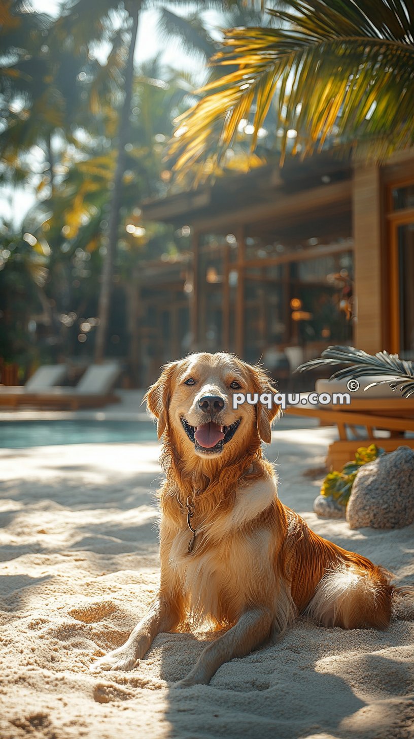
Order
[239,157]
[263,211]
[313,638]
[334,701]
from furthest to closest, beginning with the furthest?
[239,157], [263,211], [313,638], [334,701]

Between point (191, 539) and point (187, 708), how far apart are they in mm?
744

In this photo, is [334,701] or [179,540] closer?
[334,701]

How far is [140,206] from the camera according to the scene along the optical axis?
14.2 meters

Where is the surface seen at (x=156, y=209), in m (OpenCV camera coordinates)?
(-1.18, -3.73, 14.01)

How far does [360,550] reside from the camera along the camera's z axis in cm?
372

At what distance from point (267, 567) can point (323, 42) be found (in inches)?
141

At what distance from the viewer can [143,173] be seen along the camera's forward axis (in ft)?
84.3

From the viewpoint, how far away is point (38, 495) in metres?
5.36

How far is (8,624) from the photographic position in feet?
8.55

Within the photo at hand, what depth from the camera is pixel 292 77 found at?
445cm

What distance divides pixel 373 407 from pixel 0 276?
1957cm

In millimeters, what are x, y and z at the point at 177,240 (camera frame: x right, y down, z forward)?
(-1424, -6278, 29328)

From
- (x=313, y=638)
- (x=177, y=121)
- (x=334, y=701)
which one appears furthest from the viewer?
(x=177, y=121)

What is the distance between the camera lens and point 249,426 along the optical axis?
2.65 meters

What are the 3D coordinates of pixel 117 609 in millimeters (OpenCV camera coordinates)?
(-419, 1131, 2828)

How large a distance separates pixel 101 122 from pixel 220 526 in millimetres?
31658

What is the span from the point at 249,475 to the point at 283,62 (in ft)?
10.4

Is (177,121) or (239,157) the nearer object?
(177,121)

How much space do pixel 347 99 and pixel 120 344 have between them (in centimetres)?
2038

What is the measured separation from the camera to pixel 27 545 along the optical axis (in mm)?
3818

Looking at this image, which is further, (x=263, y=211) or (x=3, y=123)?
(x=3, y=123)

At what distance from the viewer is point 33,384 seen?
744 inches
